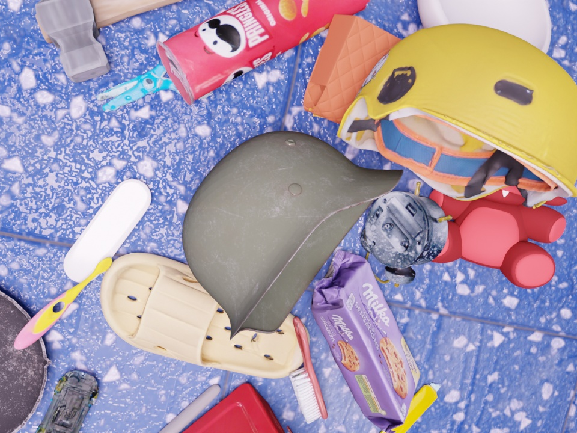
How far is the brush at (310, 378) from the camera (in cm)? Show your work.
Edge pixels: (293, 317), (317, 418)
True span parallel to the image plane ≈ 12.2 cm
Span in pixels = √((317 − 293)² + (418 − 317)²) = 104 px
Focal length ≈ 550 px
Distance from the camera = focal length × true span ÷ span in pixels = 550 × 12.2 ÷ 104 = 64.5 cm
